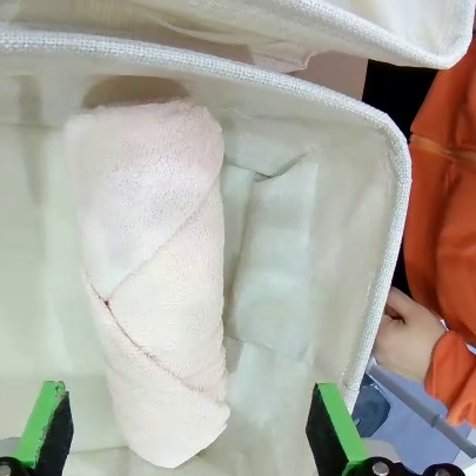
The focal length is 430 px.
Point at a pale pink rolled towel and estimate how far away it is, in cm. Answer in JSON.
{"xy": [151, 319], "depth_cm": 20.7}
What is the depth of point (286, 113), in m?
0.187
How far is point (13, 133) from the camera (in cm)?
21.3
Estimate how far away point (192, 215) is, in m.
0.189
